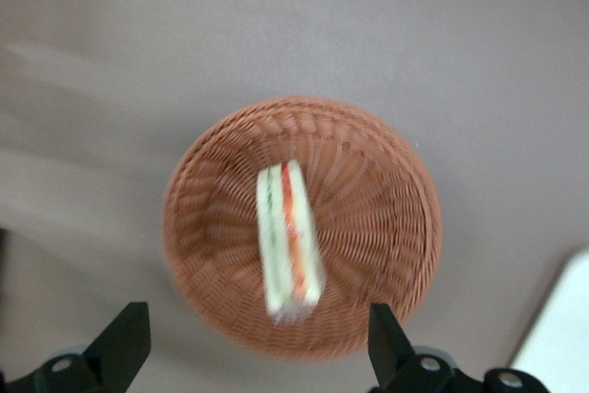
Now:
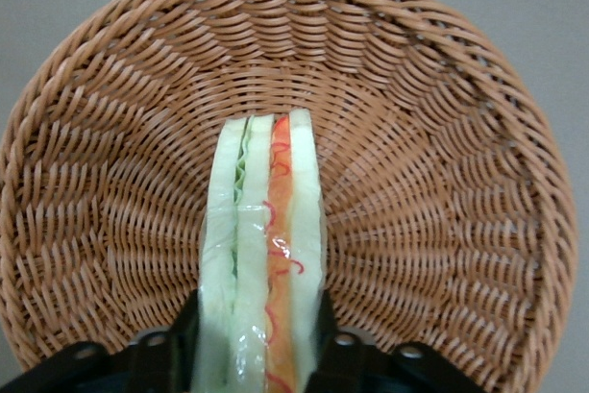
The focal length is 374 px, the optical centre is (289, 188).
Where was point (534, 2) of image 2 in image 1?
[397, 68]
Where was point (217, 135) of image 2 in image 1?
[256, 179]
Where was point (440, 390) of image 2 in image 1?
on the gripper
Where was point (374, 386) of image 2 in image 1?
on the gripper
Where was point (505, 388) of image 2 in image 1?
[423, 263]
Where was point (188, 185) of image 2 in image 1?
[248, 207]
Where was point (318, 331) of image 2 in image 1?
on the gripper
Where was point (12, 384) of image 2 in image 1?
on the gripper
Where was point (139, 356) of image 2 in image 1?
on the gripper
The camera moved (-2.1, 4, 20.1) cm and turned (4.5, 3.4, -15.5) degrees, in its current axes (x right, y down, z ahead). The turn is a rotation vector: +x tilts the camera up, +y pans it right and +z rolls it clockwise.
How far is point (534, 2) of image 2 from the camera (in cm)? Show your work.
Match in image 1: (397, 68)
Lens distortion: small
Without the rotation = (397, 68) rotated by (-4.5, -3.4, 15.5) degrees = (395, 130)
Disparity in x = 395 - 534 = -139 px
Pixels from centre = 395 - 289 = 106 px
Depth = (focal length * move right - pixels from centre * move ahead) / disparity = (374 * (-2.1) - 106 * 20.1) / (-139) = (-785.4 - 2130.6) / (-139) = -2916 / (-139) = 21.0 cm
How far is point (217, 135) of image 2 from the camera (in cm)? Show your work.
Match in image 1: (256, 179)
Lens distortion: small
Without the rotation = (256, 179) rotated by (-4.5, -3.4, 15.5) degrees = (233, 197)
Disparity in y = 197 - 135 = 62 px
Pixels from centre = 197 - 188 = 9 px
Depth = (focal length * move down - pixels from centre * move ahead) / disparity = (374 * 4 - 9 * 20.1) / 62 = (1496 - 180.9) / 62 = 1315.1 / 62 = 21.2 cm
